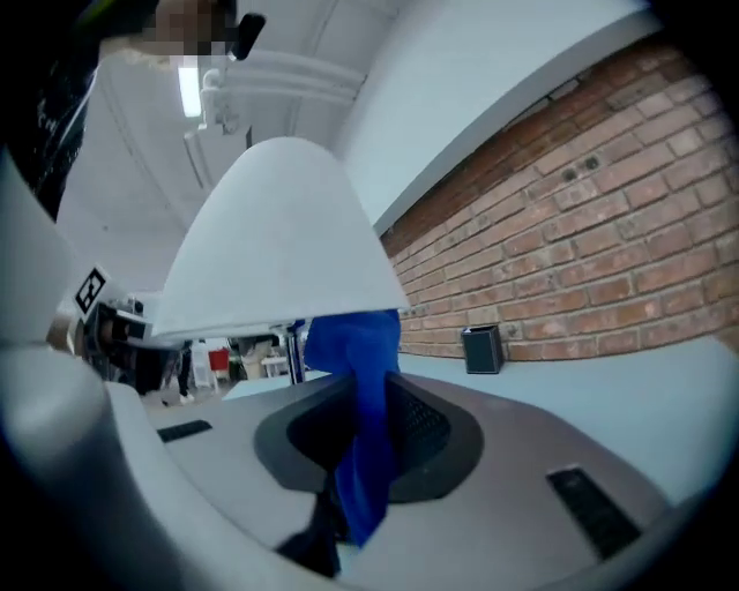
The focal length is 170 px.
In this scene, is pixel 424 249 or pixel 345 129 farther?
pixel 345 129

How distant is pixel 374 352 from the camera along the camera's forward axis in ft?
0.340

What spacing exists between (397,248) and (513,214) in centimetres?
59.2

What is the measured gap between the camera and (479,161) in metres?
0.461

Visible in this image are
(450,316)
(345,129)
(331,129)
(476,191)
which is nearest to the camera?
(476,191)

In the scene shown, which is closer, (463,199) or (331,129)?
(463,199)

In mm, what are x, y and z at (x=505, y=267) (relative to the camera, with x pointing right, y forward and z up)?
(397, 443, 68)

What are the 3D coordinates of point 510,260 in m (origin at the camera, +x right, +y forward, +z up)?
(0.406, 0.426, 0.087)

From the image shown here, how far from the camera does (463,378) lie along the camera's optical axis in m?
0.418

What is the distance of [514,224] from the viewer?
0.403 m

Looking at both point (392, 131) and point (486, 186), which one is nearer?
point (486, 186)

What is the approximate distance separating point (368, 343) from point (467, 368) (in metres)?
0.469

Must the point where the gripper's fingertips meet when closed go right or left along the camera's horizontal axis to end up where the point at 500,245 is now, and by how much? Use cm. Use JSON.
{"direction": "right", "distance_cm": 39.8}

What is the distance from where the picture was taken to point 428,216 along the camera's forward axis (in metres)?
0.708

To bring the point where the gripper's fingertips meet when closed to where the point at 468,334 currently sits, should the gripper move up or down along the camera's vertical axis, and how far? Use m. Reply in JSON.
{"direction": "down", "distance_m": 0.068}

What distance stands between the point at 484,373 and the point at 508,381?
0.266 ft

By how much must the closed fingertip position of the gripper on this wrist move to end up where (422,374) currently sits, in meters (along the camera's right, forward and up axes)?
(0.177, 0.436, -0.232)

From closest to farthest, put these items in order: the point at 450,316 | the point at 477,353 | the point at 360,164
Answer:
the point at 477,353 → the point at 450,316 → the point at 360,164

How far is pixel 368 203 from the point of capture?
3.004 feet

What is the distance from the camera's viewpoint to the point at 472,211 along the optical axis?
52.3cm

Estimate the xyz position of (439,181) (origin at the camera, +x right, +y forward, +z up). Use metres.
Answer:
(0.279, 0.625, 0.446)

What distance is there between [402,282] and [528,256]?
0.593m

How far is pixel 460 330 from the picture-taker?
59.5cm

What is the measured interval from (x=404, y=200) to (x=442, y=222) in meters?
0.193

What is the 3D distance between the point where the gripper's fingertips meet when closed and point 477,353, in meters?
0.439

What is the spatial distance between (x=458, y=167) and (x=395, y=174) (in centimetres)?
26.9

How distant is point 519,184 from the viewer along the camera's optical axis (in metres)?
0.367
